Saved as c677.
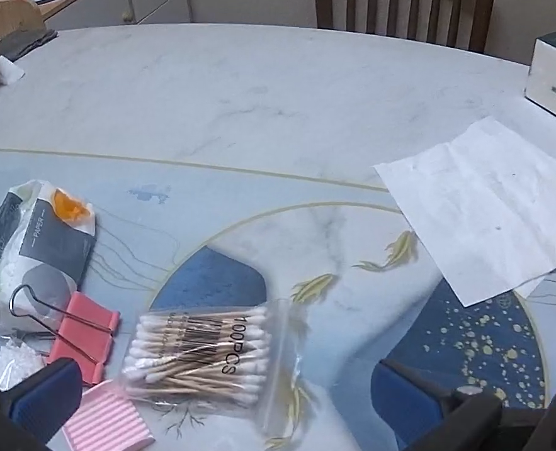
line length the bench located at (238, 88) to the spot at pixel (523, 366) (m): 0.369
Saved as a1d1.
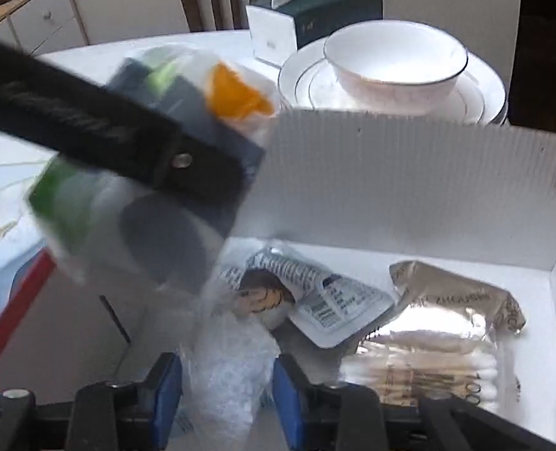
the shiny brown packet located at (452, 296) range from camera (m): 0.234
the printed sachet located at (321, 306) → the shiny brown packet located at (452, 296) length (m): 0.074
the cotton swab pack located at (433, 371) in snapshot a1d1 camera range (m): 0.184
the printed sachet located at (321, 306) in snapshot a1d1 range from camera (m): 0.261
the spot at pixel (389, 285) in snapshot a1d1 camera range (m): 0.298
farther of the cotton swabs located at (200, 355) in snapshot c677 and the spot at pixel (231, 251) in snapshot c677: spot at pixel (231, 251) in snapshot c677
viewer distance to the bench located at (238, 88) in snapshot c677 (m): 0.472
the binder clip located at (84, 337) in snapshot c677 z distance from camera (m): 0.249
